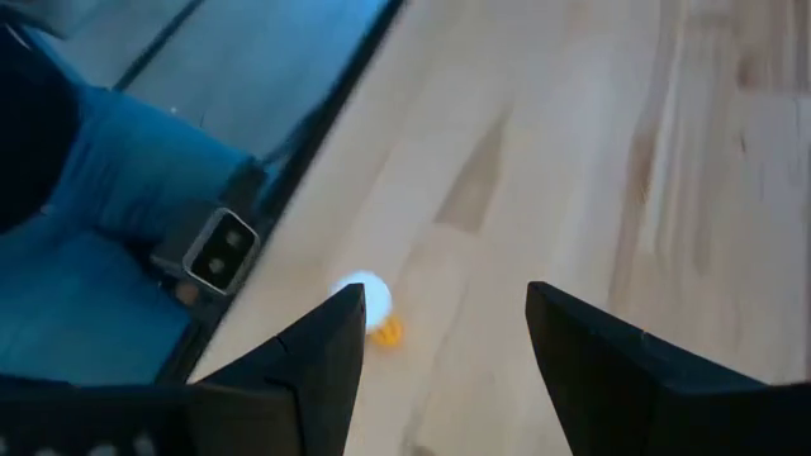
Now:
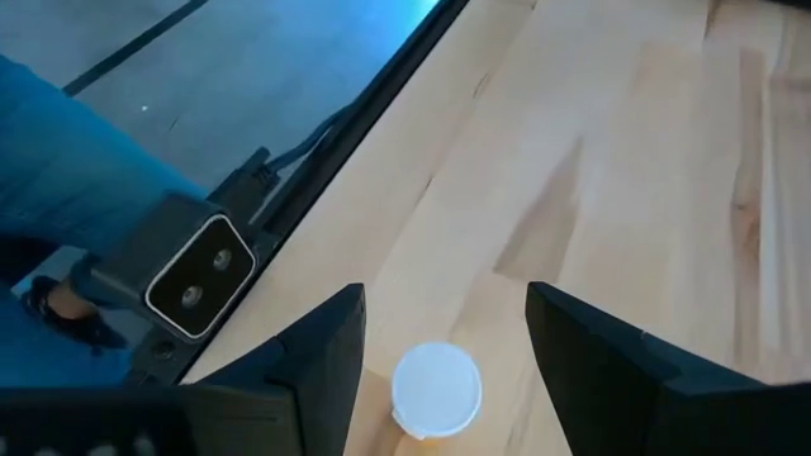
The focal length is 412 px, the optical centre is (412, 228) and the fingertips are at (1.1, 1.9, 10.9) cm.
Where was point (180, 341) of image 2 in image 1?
[215, 296]
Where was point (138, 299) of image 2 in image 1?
[182, 270]
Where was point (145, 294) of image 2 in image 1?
[186, 267]
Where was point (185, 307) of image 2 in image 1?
[214, 272]
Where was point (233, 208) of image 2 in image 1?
[236, 204]
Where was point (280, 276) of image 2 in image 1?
[278, 245]
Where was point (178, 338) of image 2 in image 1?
[213, 294]
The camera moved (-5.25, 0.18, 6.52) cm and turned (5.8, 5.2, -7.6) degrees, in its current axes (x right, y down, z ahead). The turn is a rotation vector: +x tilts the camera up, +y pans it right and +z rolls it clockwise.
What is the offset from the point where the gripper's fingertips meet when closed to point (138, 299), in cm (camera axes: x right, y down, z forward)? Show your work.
Match in image 1: (182, 270)
Lens distortion: small
Without the rotation = (182, 270) rotated by (-5.8, -5.2, 7.6) degrees = (120, 281)
Parallax in x = 120 - 138 = -18 px
Pixels from centre = 120 - 412 = -292 px
Depth = (focal length × move right - pixels from centre × move ahead) / parallax = (412 × (-5.25) - (-292) × 6.52) / (-18) = (-2163 - (-1903.84)) / (-18) = -259.16 / (-18) = 14.4 cm
Right of the camera = (x - centre x) × depth / focal length = (138 - 412) × 14.4 / 412 = -9.6 cm
Down from the camera = (y - centre y) × depth / focal length = (299 - 228) × 14.4 / 412 = 2.5 cm
Offset = (right, down, depth) - fingertips = (-9.6, 2.5, 14.4) - (1.1, 1.9, 10.9) = (-10.7, 0.6, 3.5) cm
Would the fingertips close on that exact spot? no
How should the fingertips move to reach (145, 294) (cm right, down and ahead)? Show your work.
Match in image 1: (186, 267)
Lens distortion: small
Without the rotation = (186, 267) rotated by (-5.8, -5.2, 7.6) degrees = (125, 278)
Parallax in x = 125 - 145 = -20 px
Pixels from centre = 125 - 412 = -287 px
Depth = (focal length × move right - pixels from centre × move ahead) / parallax = (412 × (-5.25) - (-287) × 6.52) / (-20) = (-2163 - (-1871.24)) / (-20) = -291.76 / (-20) = 14.6 cm
Right of the camera = (x - centre x) × depth / focal length = (145 - 412) × 14.6 / 412 = -9.5 cm
Down from the camera = (y - centre y) × depth / focal length = (294 - 228) × 14.6 / 412 = 2.3 cm
Offset = (right, down, depth) - fingertips = (-9.5, 2.3, 14.6) - (1.1, 1.9, 10.9) = (-10.6, 0.4, 3.7) cm
Would the fingertips close on that exact spot? no
